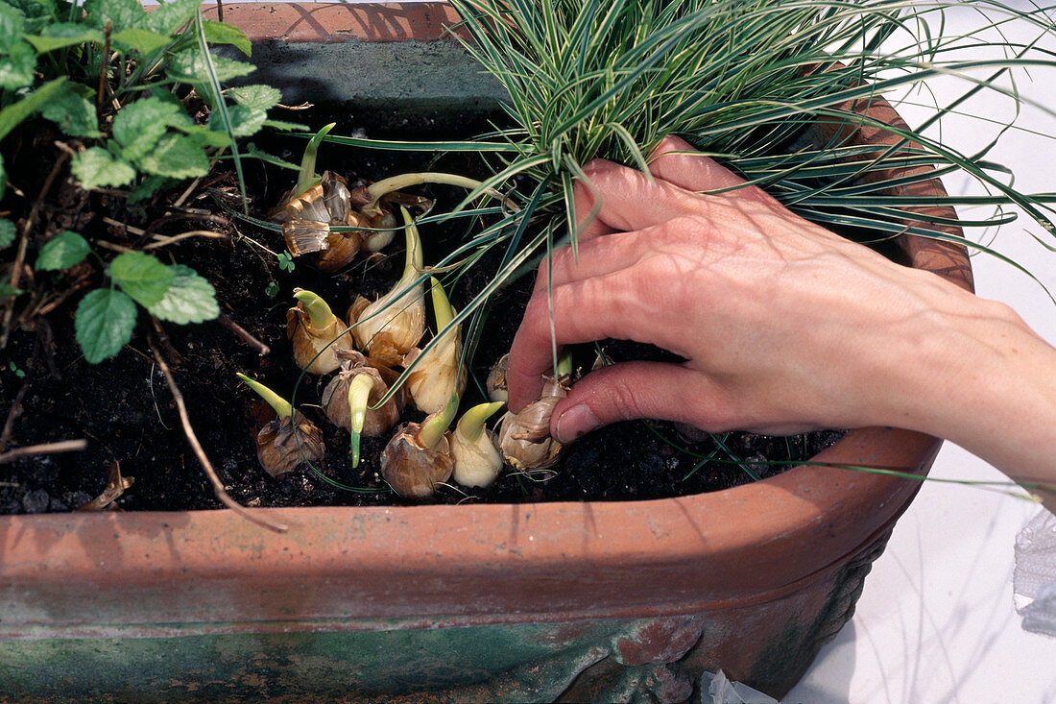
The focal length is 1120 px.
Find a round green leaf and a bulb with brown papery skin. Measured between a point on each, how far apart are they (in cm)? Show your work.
Round green leaf: at (104, 324), depth ≈ 37.4 cm
Bulb with brown papery skin: at (393, 310), depth ≈ 48.4 cm
Difference across the image ≈ 8.4 cm
Depth difference = 48.4 - 37.4 = 11.0 cm
Straight-line distance = √(difference across the image² + depth difference²) = √(8.4² + 11.0²) = 13.8 cm
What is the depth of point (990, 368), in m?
0.394
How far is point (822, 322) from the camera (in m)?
0.400
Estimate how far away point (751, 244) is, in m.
0.423
